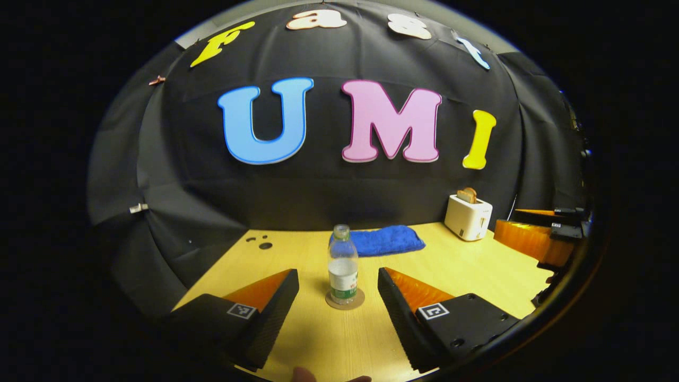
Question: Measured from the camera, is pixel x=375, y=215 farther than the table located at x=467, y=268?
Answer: yes

